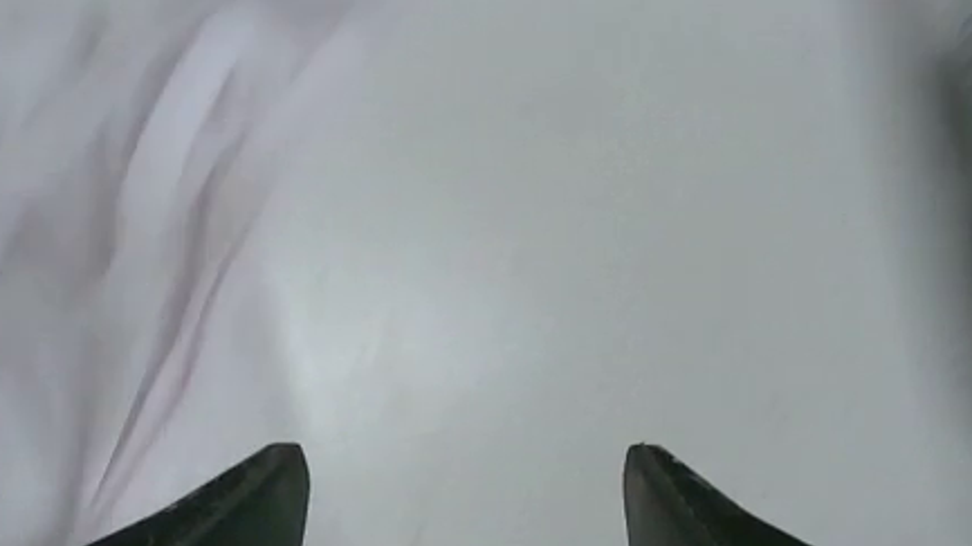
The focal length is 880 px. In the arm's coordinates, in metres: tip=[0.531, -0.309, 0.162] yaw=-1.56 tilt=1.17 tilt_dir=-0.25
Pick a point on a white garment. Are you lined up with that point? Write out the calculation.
White garment: pixel (23, 203)
Where the gripper would land if it went straight down: (254, 503)
Error right in the image: about -0.068 m
Error up in the image: about 0.077 m
Image right, in the arm's axes = (cos(yaw), sin(yaw)) = (cos(-1.56), sin(-1.56)) = (0.011, -1.000)
Image up, in the arm's axes = (-sin(yaw), cos(yaw)) = (1.000, 0.011)
Move = error right * image right + error up * image up = -0.068 * (0.011, -1.000) + 0.077 * (1.000, 0.011) = (0.076, 0.069) m
Target = tip + move = (0.531, -0.309) + (0.076, 0.069) = (0.607, -0.240) m
Distance to move = sqrt(0.076^2 + 0.069^2) = 0.103 m
Lined up (within 0.02 m)? 0.103 >= 0.02, so no
